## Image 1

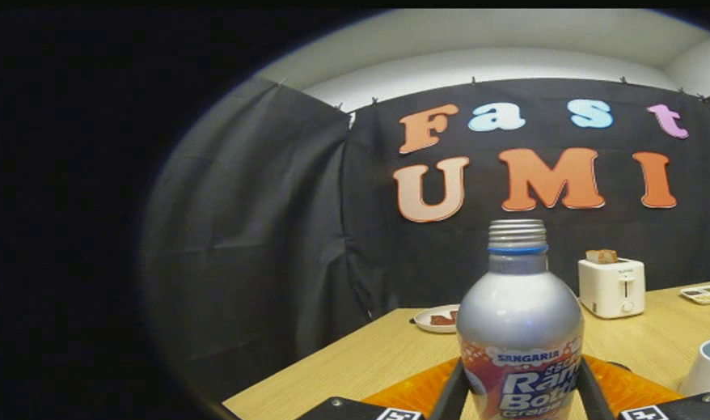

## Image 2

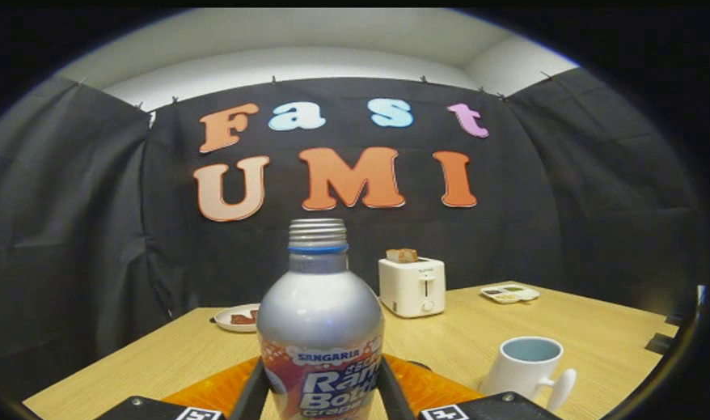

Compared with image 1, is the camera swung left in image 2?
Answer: No
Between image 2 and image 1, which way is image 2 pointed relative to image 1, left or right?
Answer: Right
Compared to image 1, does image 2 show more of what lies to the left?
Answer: No
